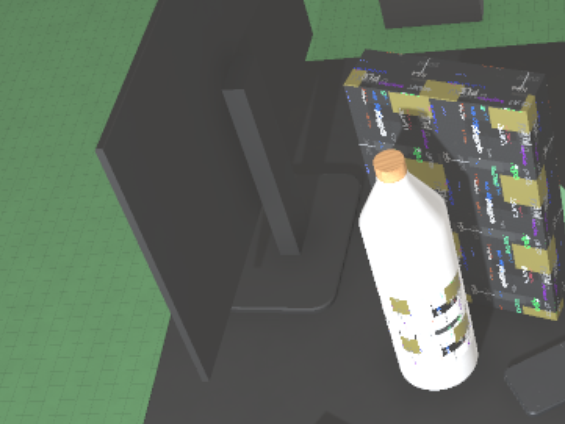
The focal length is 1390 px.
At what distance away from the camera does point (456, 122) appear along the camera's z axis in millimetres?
1359

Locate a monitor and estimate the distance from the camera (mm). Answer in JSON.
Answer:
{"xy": [221, 125], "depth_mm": 1495}

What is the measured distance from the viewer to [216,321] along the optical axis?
148.1 cm

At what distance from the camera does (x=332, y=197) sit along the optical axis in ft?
5.664

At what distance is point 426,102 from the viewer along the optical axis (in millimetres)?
1356

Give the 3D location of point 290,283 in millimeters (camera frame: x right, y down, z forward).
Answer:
(9, 85, 1645)

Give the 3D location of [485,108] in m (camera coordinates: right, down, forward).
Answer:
(0.195, -0.099, 1.325)

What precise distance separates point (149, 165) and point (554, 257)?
0.454 metres

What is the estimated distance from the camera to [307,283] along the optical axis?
163.9 cm

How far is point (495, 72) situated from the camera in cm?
135.1

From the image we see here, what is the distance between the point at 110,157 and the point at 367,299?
478 mm

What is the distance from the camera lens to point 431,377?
1488 mm

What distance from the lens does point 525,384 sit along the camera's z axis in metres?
1.470
